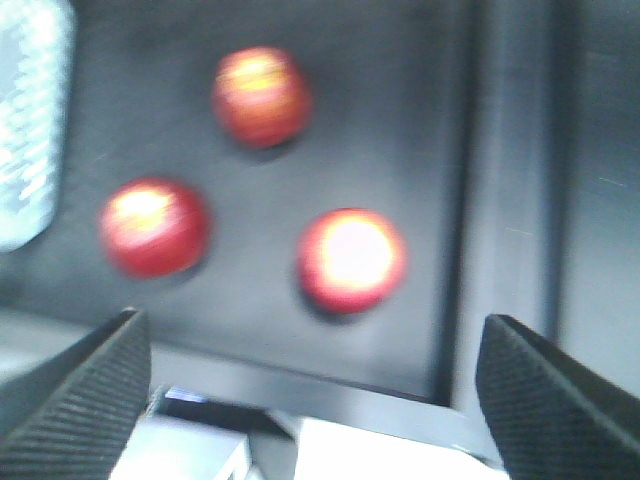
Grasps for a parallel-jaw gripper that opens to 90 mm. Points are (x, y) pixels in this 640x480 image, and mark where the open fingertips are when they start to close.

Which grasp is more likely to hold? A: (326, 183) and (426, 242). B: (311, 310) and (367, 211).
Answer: B

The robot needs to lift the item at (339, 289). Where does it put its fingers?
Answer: [[295, 236], [402, 293]]

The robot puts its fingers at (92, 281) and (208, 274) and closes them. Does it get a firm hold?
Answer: No

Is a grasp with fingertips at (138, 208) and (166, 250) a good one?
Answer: No

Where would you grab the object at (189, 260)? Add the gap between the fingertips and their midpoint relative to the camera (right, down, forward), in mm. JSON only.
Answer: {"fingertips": [[94, 220], [215, 236]], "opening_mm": 89, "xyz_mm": [-122, 3, 368]}

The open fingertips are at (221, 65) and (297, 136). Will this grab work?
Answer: Yes

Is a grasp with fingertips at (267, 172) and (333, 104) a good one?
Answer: No

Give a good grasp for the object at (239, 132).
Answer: [[209, 109], [312, 94]]

